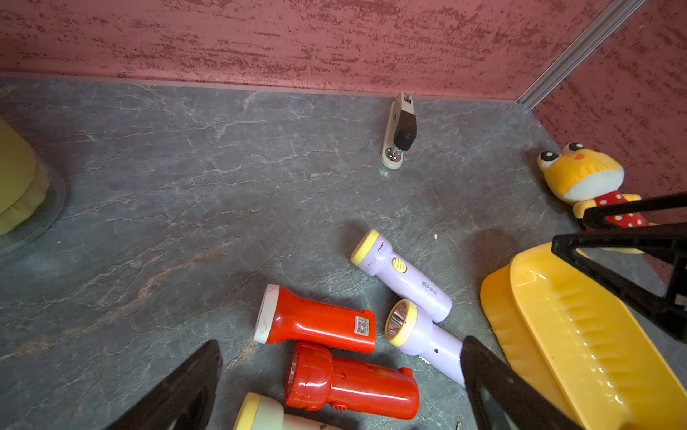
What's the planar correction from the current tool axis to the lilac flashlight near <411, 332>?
right by 6.9 centimetres, down by 11.5 centimetres

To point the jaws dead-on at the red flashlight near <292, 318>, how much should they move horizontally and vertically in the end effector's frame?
left by 4.4 centimetres, down by 8.8 centimetres

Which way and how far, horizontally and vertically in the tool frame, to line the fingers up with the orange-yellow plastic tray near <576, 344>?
right by 32.2 centimetres, down by 21.0 centimetres

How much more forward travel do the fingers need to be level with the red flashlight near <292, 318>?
9.1 centimetres

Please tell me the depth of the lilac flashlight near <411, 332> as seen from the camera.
23.6 centimetres

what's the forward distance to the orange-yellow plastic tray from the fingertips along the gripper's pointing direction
15.6 centimetres

